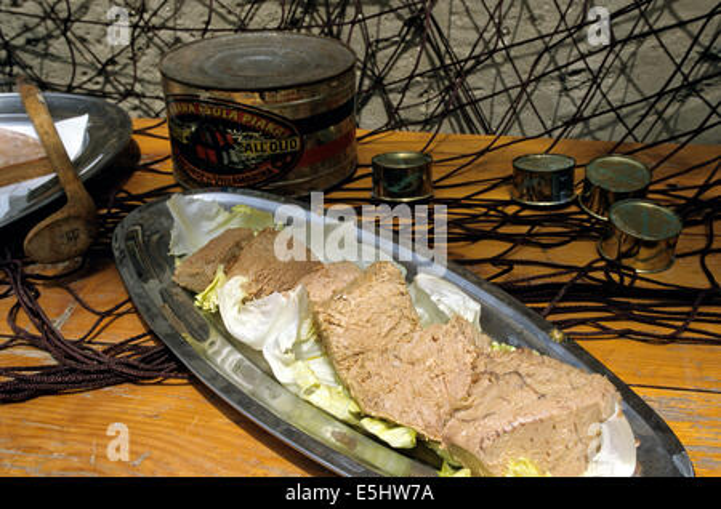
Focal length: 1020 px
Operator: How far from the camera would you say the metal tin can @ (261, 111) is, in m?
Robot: Roughly 1.004 metres.
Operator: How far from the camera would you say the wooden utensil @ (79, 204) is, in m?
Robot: Roughly 0.954 metres.
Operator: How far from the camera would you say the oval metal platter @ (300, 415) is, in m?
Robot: Roughly 0.762 metres.
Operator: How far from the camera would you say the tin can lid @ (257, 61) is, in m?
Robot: Roughly 1.067 metres.
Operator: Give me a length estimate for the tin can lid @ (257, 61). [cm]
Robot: Roughly 20.3 centimetres.
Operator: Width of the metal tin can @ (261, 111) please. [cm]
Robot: Roughly 18.9 centimetres.
